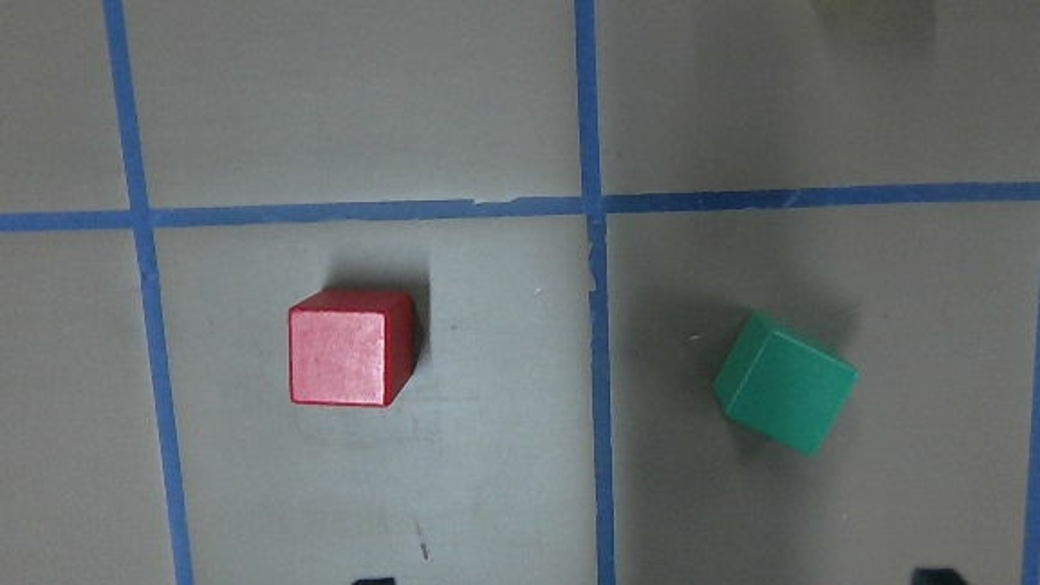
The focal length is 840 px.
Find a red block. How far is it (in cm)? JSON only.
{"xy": [351, 334], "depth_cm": 40.1}
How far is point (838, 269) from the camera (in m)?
0.444
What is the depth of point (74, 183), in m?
0.438
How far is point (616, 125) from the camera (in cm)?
43.1
